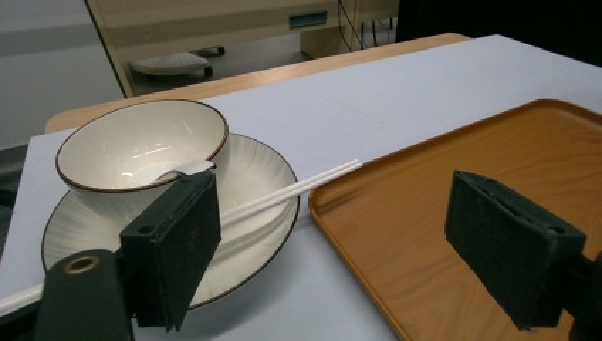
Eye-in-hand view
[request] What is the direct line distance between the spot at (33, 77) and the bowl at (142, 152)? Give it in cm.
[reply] I'd say 115.8 cm.
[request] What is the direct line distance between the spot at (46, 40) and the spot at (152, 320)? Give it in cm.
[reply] I'd say 133.7 cm.
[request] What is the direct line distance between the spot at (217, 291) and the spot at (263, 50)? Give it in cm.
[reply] I'd say 206.5 cm.
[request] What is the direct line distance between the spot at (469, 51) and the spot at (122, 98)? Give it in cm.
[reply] I'd say 122.9 cm.
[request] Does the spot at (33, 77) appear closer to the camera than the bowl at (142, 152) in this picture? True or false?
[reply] False
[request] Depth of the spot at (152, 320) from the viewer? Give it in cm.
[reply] It's 6.8 cm away.
